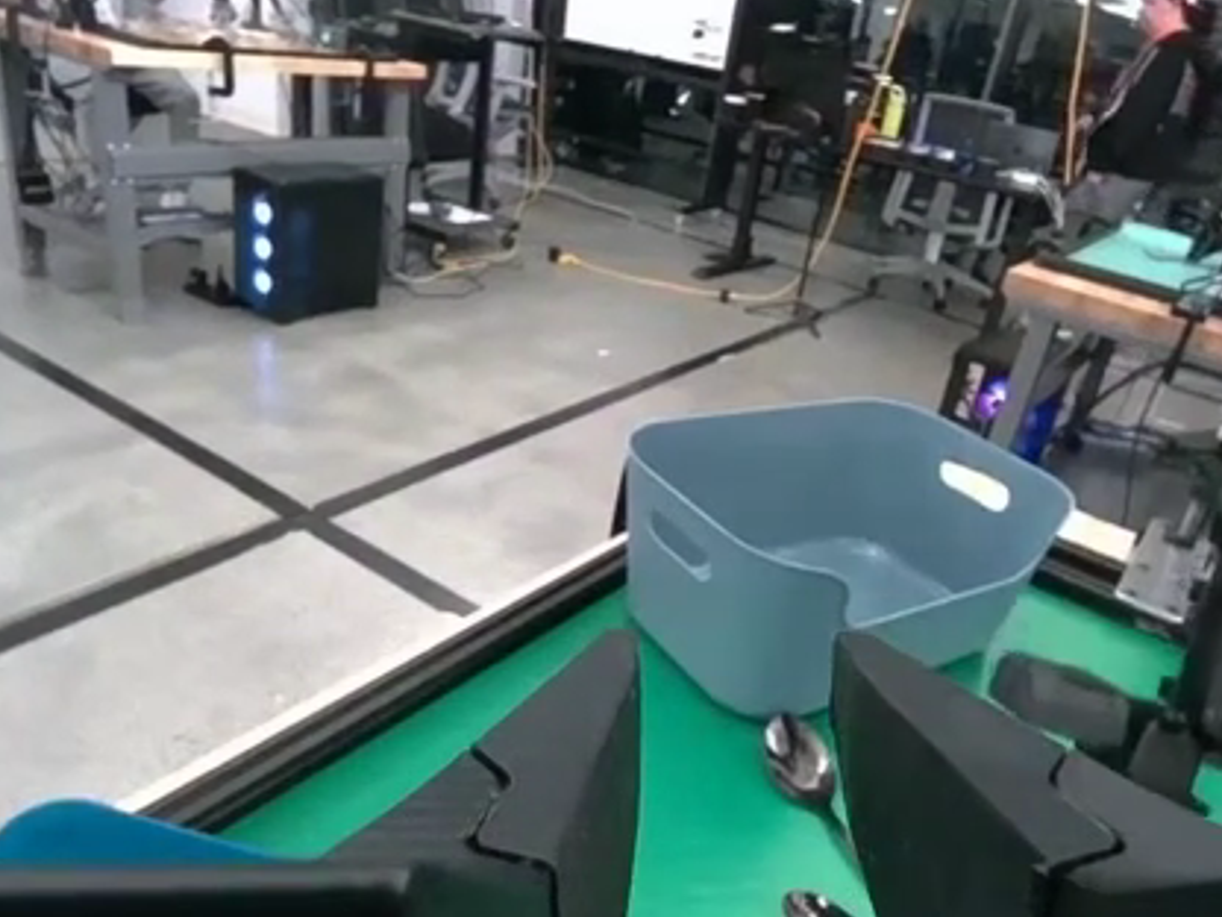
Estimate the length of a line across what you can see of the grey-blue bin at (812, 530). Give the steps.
Actual span ~ 27.7 cm
Edge pixels: (630, 576), (1056, 533)
Apparent span = sqrt((1056 - 630)**2 + (576 - 533)**2) = 428 px
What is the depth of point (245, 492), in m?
2.230
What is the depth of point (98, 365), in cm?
271.8
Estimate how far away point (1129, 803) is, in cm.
6.7
